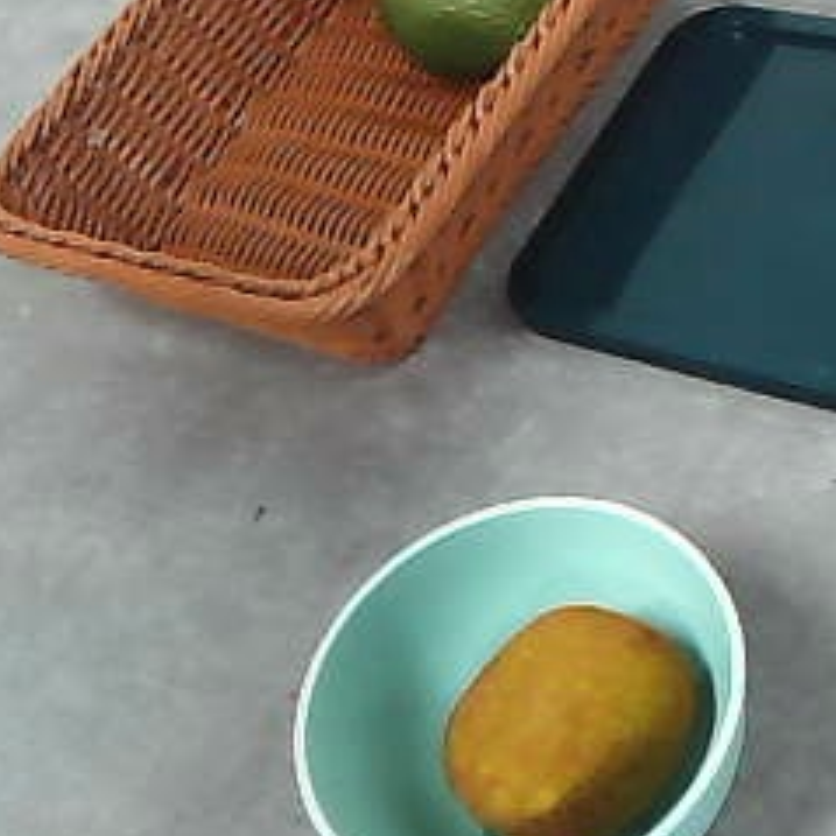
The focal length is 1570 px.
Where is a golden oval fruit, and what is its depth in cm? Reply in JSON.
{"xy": [571, 725], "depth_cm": 40.3}
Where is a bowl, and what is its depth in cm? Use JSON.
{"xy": [372, 799], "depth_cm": 41.7}
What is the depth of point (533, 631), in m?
0.425
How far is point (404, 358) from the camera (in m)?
0.556
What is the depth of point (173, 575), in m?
0.529
